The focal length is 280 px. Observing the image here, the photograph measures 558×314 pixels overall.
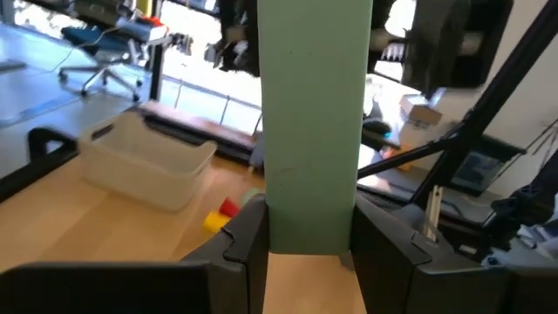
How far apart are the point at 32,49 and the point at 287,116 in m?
4.039

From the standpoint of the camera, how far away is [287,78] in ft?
0.259

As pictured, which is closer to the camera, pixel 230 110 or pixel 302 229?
pixel 302 229

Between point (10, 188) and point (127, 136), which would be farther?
point (127, 136)

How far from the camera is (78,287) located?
3.6 centimetres

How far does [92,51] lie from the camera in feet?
8.134

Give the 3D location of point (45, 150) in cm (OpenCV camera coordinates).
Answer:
(-42.3, -1.7, 50.0)

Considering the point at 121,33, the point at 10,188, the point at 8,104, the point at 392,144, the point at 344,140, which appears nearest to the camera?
the point at 344,140

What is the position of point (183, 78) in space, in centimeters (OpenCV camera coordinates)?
(-112.1, -93.7, 321.4)

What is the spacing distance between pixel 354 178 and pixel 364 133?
98.1 cm

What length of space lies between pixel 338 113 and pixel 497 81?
24.42 inches

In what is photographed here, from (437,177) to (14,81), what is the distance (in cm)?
319.8

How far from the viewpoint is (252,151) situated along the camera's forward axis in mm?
713

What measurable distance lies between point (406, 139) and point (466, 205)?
3.035 feet

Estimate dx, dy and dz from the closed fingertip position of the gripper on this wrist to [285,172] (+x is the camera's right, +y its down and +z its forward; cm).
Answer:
(-0.9, -1.5, -2.1)

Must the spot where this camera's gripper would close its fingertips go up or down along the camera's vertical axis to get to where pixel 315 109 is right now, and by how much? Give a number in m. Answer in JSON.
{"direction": "up", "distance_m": 0.034}

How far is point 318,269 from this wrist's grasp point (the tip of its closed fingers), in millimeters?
410

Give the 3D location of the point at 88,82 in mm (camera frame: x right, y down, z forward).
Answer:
(-1809, -727, 2615)

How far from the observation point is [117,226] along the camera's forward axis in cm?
41.9

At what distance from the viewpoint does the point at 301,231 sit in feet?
0.315

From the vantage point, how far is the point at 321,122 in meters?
0.083

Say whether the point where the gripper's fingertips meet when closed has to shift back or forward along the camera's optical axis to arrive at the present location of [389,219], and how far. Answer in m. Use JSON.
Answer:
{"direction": "back", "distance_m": 0.028}

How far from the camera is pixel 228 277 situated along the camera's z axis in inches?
2.05

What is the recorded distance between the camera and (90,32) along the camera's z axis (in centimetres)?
240.5

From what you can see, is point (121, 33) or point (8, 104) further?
point (8, 104)

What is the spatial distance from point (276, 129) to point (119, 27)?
208.9 centimetres

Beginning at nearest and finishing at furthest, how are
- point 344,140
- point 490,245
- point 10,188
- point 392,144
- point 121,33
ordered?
point 344,140 < point 10,188 < point 490,245 < point 392,144 < point 121,33
